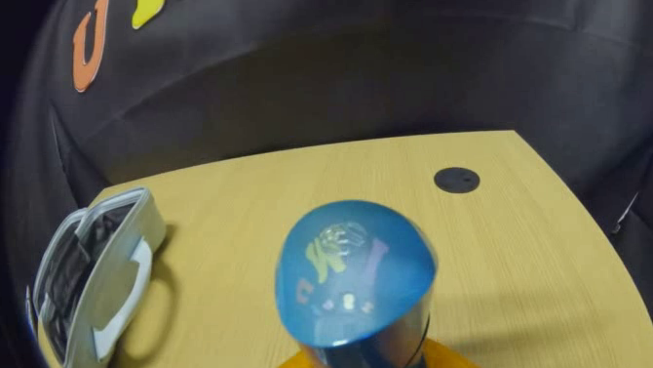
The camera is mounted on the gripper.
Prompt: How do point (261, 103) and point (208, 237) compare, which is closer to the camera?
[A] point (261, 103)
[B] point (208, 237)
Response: B

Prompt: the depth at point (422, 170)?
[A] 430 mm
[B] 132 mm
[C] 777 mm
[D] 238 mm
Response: A

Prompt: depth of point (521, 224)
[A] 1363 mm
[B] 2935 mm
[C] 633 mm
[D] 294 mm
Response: D

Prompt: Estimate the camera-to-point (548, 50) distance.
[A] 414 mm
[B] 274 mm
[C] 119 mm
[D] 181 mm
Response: A

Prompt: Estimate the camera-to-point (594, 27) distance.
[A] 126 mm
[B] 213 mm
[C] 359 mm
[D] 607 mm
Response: C

